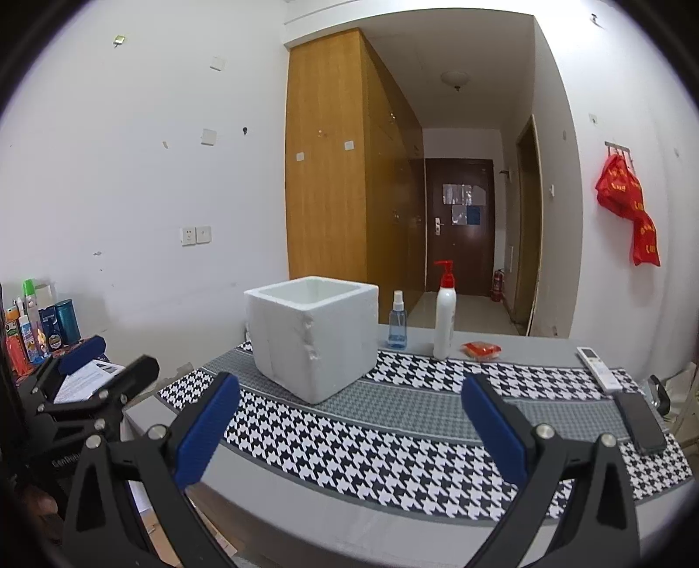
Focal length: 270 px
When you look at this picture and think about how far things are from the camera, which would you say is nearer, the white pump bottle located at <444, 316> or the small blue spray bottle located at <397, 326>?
white pump bottle
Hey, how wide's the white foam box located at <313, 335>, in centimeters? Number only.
23.4
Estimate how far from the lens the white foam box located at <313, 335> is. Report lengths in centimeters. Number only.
36.8
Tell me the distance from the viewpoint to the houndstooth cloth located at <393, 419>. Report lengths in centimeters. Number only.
35.9
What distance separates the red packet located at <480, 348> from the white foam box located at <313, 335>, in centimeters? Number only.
36.1
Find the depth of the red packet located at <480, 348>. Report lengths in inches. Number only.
20.1
